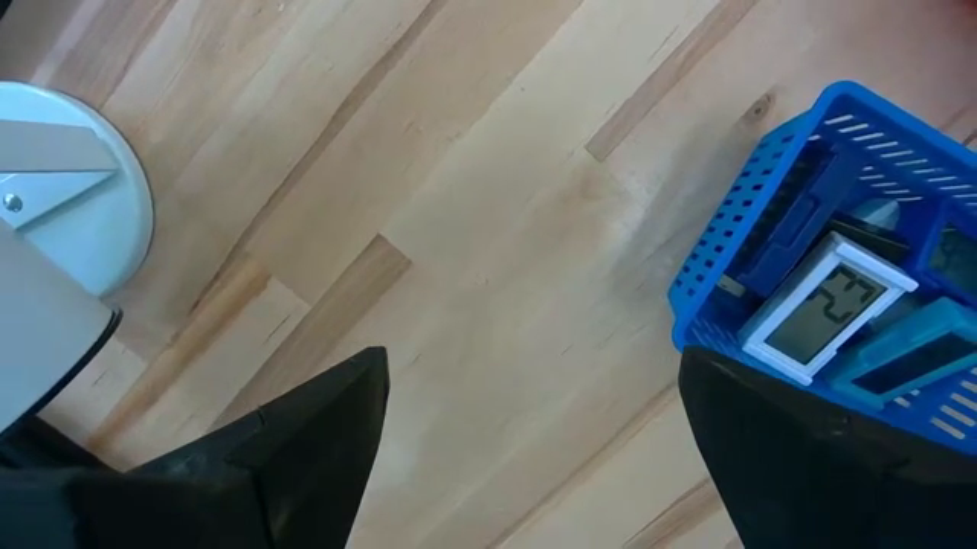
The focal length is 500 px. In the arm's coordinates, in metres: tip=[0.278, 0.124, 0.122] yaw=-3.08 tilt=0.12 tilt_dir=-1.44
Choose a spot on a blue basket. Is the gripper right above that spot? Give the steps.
Blue basket: pixel (924, 165)
Spot straight below the gripper: (516, 253)
Offset right in the image ≈ 0.156 m
Offset up in the image ≈ 0.043 m
Image right, in the arm's axes = (cos(yaw), sin(yaw)) = (cos(-3.08), sin(-3.08)) = (-0.998, -0.062)
Image up, in the arm's axes = (-sin(yaw), cos(yaw)) = (0.062, -0.998)
Move = offset right × image right + offset up × image up = 0.156 × (-0.998, -0.062) + 0.043 × (0.062, -0.998) = (-0.153, -0.053) m
New position = tip + move = (0.278, 0.124) + (-0.153, -0.053) = (0.125, 0.071) m
Distance to move = √((-0.153)² + (-0.053)²) = 0.162 m
Lined up (within 0.02 m)? 0.162 ≥ 0.02, so no
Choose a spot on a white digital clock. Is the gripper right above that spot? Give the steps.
White digital clock: pixel (843, 287)
Spot straight below the gripper: (516, 253)
Offset right in the image ≈ 0.136 m
Offset up in the image ≈ -0.006 m
Image right, in the arm's axes = (cos(yaw), sin(yaw)) = (cos(-3.08), sin(-3.08)) = (-0.998, -0.062)
Image up, in the arm's axes = (-sin(yaw), cos(yaw)) = (0.062, -0.998)
Move = offset right × image right + offset up × image up = 0.136 × (-0.998, -0.062) + (-0.006) × (0.062, -0.998) = (-0.136, -0.002) m
New position = tip + move = (0.278, 0.124) + (-0.136, -0.002) = (0.142, 0.122) m
Distance to move = √((-0.136)² + (-0.002)²) = 0.136 m
Lined up (within 0.02 m)? 0.136 ≥ 0.02, so no
